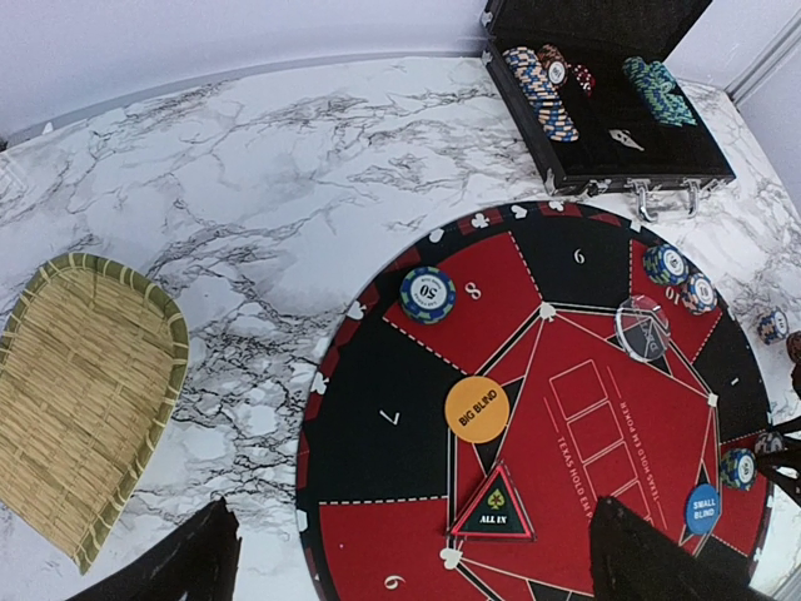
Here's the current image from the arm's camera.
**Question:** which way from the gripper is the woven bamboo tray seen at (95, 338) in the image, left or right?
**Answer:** left

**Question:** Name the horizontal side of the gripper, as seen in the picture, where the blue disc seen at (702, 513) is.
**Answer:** right

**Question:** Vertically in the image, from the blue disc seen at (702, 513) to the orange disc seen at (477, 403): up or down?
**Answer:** up

